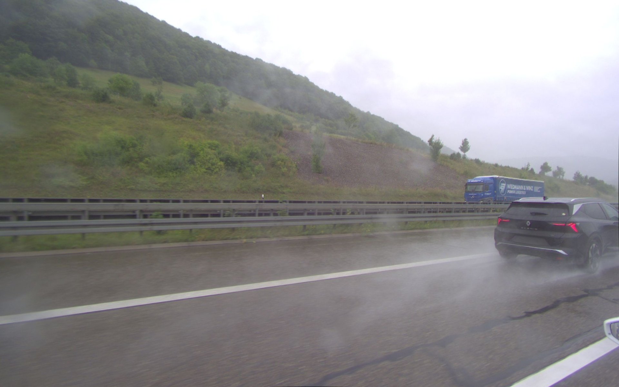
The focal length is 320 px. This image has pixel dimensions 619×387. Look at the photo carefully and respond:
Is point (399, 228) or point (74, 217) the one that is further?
point (399, 228)

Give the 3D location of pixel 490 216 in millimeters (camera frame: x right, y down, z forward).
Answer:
(3560, 400, 6335)

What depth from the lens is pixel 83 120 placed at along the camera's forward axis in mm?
37867

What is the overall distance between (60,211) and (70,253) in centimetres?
246

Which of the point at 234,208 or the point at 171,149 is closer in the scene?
the point at 234,208

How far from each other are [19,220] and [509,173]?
420 inches

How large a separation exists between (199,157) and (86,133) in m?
12.8

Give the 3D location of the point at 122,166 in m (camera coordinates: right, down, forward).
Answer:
(-18.26, -2.69, 30.58)

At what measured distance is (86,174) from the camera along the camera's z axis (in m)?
27.3

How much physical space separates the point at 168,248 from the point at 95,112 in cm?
4119

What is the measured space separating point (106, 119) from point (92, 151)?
37.7 feet

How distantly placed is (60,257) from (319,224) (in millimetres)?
7950

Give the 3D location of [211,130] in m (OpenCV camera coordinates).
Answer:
(-14.49, -9.03, 45.89)

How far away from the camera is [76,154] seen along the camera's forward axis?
29.7 m

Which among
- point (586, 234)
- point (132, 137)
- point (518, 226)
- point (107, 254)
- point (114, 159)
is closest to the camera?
point (518, 226)

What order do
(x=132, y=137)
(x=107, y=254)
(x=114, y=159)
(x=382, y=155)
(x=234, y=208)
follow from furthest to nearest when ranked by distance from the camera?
(x=382, y=155) > (x=132, y=137) > (x=114, y=159) > (x=234, y=208) > (x=107, y=254)

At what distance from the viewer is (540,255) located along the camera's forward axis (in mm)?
5648

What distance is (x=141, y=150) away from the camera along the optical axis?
33163 millimetres

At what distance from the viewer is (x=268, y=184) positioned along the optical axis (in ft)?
117

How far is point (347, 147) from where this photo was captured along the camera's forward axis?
6065cm

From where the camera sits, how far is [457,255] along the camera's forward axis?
6.74 metres

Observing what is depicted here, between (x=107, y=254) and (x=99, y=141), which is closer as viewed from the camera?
(x=107, y=254)

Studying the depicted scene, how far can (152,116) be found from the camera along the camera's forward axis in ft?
146
